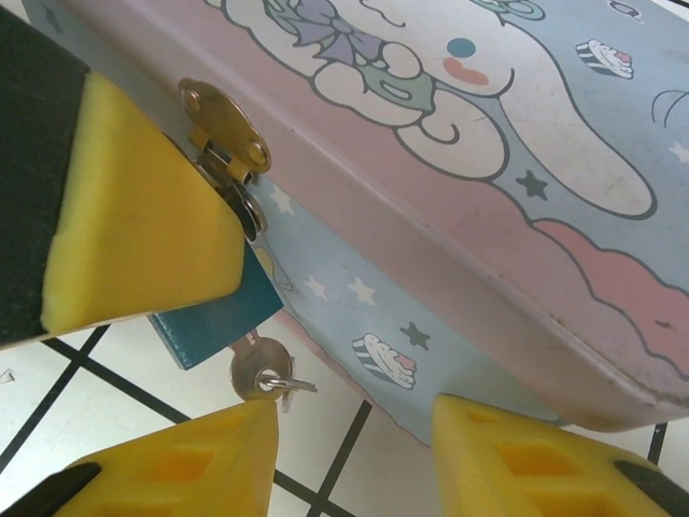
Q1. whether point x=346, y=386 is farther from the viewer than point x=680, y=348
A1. Yes.

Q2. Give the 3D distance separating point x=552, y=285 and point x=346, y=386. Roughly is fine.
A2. ~10 cm.

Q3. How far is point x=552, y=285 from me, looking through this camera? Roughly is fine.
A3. ~7 cm.

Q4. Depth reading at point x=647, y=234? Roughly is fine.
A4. ~7 cm.

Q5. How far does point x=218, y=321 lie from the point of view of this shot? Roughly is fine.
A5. ~8 cm.

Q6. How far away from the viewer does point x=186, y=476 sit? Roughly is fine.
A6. ~7 cm.

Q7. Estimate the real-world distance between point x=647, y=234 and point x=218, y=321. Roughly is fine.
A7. ~8 cm.

